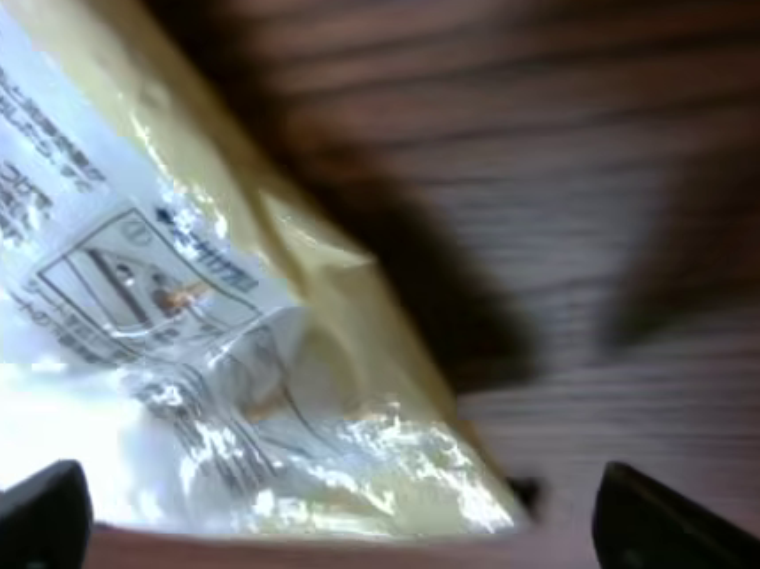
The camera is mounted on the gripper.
- Along the gripper frame's vertical axis, how far is the packet located at [73, 293] from where the gripper points in m? Positive means up.
= +0.027
- How far does the hand have to reach forward to get level with the packet located at [73, 293] in m?
= 0.020
- Give the lateral move that would center the gripper on the packet located at [73, 293]. [m] Use signs: + is right.
= -0.047
